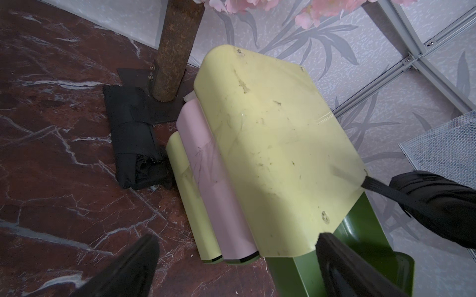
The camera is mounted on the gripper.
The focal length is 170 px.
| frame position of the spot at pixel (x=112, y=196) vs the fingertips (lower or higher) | higher |
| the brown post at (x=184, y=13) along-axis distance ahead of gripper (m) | 0.235 |
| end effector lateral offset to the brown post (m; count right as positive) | -0.076 |
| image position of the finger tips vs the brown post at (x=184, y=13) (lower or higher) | lower |
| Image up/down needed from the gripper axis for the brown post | up |
